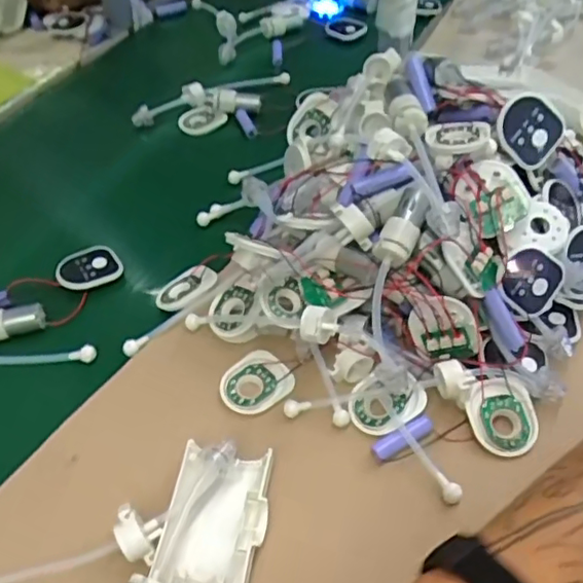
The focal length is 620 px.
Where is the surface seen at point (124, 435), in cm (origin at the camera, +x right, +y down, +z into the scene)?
(-12.5, 10.8, 46.8)

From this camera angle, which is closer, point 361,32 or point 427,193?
point 427,193

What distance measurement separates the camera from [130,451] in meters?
0.466

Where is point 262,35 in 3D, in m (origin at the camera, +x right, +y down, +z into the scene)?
(-0.044, -0.388, 0.945)

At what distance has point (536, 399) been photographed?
1.555 ft

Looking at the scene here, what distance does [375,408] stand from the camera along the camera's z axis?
484mm

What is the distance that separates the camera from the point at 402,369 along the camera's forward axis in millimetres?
458

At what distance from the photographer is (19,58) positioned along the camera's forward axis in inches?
34.35

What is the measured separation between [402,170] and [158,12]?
71.9 centimetres

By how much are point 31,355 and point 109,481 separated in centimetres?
14.7

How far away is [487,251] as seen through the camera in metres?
0.475

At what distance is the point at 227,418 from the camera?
488mm

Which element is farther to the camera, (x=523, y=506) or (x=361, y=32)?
(x=361, y=32)

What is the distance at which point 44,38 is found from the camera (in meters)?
0.901

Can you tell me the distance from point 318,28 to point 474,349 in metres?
0.646

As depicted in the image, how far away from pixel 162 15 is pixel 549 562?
1.008m

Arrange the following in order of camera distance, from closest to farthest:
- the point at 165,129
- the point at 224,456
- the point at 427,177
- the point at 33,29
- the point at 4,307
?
1. the point at 224,456
2. the point at 427,177
3. the point at 4,307
4. the point at 165,129
5. the point at 33,29

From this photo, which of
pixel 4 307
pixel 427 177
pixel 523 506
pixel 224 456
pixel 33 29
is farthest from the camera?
pixel 33 29

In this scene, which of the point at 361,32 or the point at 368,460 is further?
the point at 361,32

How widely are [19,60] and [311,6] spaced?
18.46 inches

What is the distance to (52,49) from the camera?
884 mm

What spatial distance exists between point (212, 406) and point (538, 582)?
0.926ft

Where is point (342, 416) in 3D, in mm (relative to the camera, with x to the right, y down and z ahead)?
(40, 97, 479)
